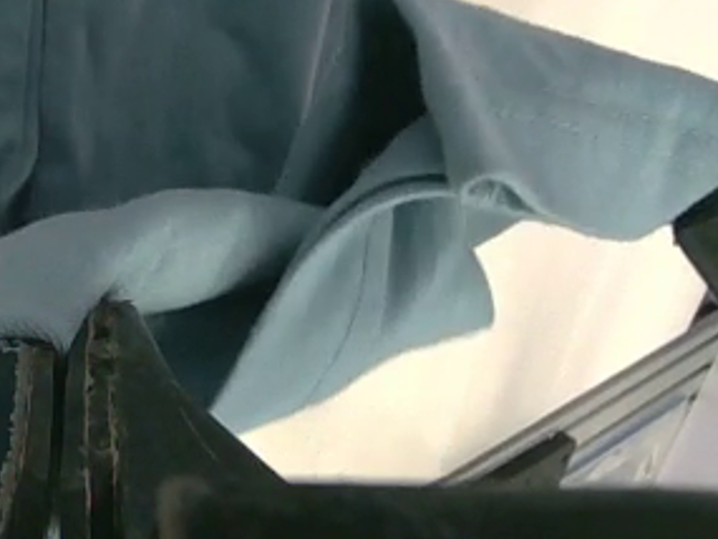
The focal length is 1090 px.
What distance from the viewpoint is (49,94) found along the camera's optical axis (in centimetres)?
25.6

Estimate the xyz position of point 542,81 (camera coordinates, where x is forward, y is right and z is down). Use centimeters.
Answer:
(19.8, 3.0, -3.3)

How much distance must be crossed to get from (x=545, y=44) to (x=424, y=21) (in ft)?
0.102

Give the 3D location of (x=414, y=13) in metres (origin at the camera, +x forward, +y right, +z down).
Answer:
(0.174, 0.008, -0.040)

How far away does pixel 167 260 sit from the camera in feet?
0.501

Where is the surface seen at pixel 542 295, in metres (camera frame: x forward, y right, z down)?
(0.581, 0.087, 0.012)

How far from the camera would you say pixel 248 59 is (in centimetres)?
29.1

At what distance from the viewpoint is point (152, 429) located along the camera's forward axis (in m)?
0.091

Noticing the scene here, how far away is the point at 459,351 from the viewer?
1.774ft

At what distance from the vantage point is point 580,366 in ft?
2.241

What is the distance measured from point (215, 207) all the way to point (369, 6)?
4.7 centimetres

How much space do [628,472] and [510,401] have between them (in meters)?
0.256

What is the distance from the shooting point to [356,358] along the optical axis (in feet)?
0.680

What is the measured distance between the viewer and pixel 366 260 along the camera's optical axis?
19.1cm

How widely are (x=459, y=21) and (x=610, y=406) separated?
23.76 inches

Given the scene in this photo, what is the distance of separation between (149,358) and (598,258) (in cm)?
51.9

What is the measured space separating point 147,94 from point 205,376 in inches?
4.97

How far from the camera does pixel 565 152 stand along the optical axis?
0.206 metres
